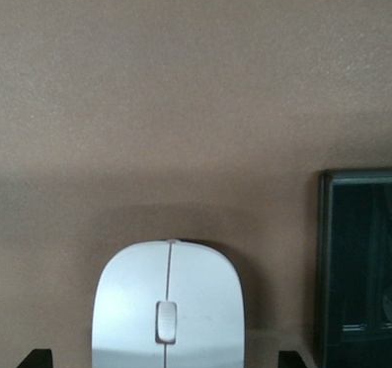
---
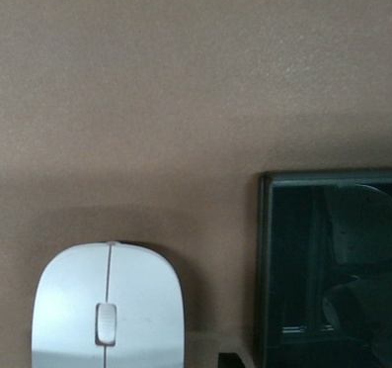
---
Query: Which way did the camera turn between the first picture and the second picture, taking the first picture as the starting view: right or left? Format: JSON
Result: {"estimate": "right"}
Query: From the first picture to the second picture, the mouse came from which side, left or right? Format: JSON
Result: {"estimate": "right"}
